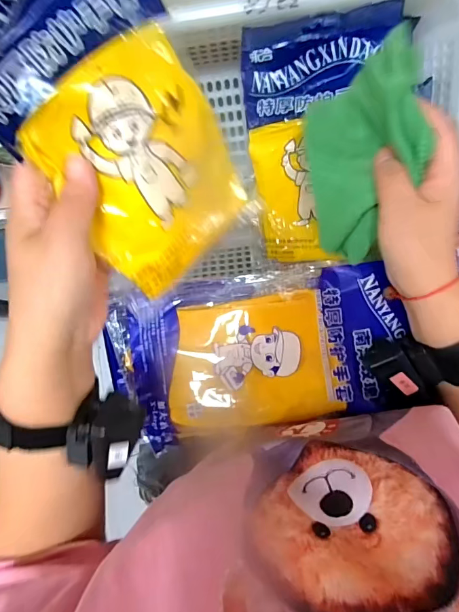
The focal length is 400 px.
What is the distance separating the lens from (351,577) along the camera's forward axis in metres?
0.18

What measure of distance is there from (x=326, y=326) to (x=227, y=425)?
0.13m

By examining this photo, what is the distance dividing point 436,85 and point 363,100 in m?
0.13

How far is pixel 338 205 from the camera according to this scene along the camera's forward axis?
32.2cm

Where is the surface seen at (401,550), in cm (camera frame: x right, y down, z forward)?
(8.5, 12.1, 19.5)

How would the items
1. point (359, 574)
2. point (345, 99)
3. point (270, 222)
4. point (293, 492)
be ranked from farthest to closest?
point (270, 222) > point (345, 99) > point (293, 492) > point (359, 574)

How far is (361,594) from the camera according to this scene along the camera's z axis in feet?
0.59

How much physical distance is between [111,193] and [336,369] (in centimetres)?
24.9

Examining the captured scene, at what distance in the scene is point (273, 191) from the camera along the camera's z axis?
1.355ft

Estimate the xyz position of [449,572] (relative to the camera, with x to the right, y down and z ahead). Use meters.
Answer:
(0.101, 0.123, 0.183)

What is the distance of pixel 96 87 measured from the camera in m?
0.21

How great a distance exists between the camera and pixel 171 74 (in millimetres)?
244

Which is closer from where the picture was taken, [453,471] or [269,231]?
[453,471]

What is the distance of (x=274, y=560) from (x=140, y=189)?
0.22 m

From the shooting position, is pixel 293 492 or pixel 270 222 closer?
pixel 293 492

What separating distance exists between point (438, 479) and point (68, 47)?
298 mm

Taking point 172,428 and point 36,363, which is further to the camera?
point 172,428

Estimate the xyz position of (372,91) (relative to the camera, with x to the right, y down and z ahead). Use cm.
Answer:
(10.1, -15.2, 28.0)

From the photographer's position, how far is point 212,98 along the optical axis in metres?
0.37

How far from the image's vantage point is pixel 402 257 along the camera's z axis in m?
0.30

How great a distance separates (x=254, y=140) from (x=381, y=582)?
1.197 ft

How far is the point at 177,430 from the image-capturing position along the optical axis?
0.39 meters

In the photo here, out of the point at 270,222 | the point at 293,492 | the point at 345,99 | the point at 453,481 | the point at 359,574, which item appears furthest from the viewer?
the point at 270,222
